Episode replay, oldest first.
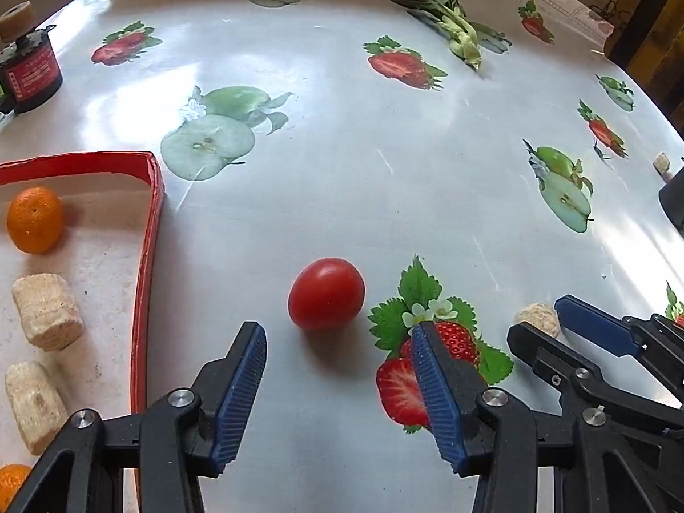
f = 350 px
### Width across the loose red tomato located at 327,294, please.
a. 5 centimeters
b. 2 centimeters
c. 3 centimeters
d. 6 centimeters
c. 3 centimeters

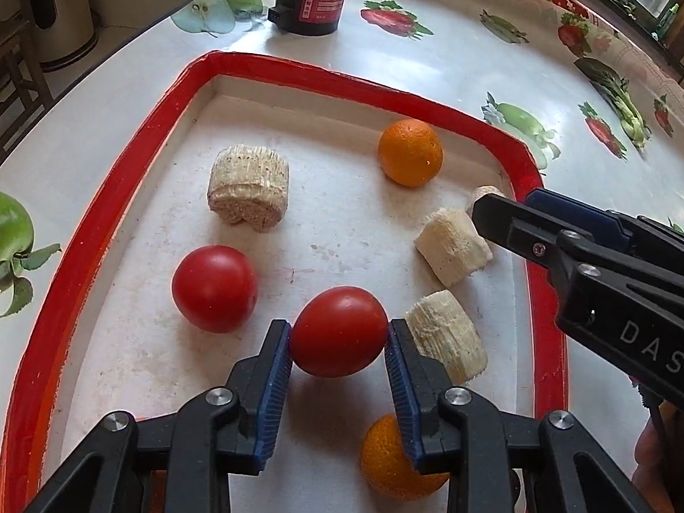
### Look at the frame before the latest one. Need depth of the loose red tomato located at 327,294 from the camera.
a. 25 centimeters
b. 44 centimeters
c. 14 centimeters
c. 14 centimeters

